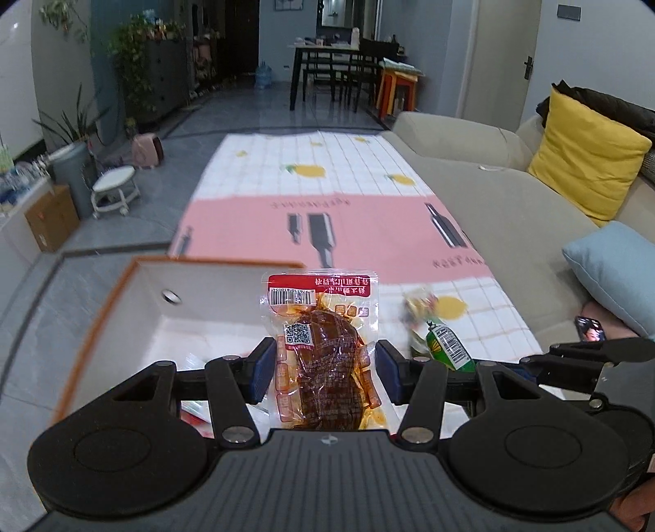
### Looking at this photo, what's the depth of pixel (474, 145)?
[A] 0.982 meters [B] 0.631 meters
[A]

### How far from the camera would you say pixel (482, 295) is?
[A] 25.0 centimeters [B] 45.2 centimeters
[B]

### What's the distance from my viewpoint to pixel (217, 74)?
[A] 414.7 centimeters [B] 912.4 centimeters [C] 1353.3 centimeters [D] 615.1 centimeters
[A]

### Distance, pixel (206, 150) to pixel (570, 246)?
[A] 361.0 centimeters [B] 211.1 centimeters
[B]

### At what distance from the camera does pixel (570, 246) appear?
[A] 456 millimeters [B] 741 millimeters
[A]

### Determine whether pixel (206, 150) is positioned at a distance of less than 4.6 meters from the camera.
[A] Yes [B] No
[A]

